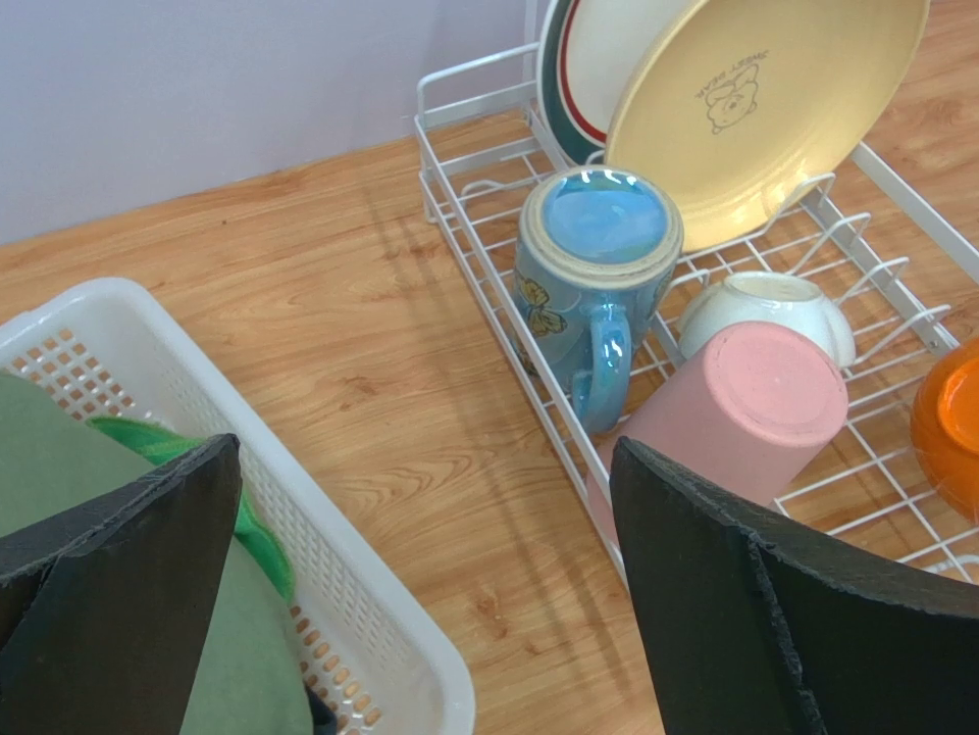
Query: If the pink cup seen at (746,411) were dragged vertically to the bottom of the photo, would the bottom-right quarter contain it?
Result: yes
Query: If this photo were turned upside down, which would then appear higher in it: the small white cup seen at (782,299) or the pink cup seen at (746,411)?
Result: the pink cup
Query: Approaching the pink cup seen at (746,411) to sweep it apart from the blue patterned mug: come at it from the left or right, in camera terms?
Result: left
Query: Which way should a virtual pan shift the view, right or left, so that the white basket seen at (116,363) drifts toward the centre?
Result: left
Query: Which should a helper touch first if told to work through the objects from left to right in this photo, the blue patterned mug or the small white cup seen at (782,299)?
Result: the blue patterned mug
